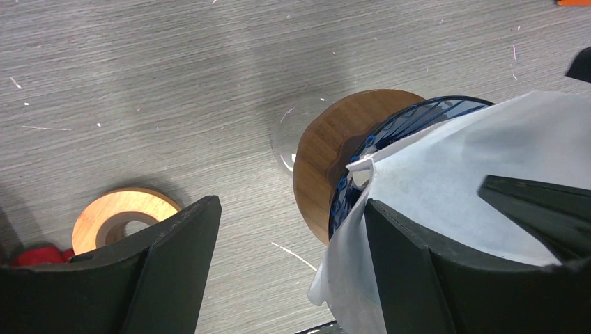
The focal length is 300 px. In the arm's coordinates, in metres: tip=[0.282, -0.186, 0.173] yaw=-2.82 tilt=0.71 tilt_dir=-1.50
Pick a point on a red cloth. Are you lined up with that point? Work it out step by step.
Red cloth: pixel (48, 254)
Spot straight below the gripper: (260, 157)
Gap right in the image ~ -0.195 m
Gap up in the image ~ -0.082 m
Image right, in the arm's axes = (cos(yaw), sin(yaw)) = (cos(-2.82), sin(-2.82)) = (-0.949, -0.316)
Image up, in the arm's axes = (-sin(yaw), cos(yaw)) = (0.316, -0.949)
Move = gap right * image right + gap up * image up = -0.195 * (-0.949, -0.316) + (-0.082) * (0.316, -0.949) = (0.159, 0.139) m
Goal = tip + move = (0.282, -0.186) + (0.159, 0.139) = (0.441, -0.047) m
Length of the move = sqrt(0.159**2 + 0.139**2) = 0.211 m
Lined up (within 0.02 m)? 0.211 >= 0.02, so no
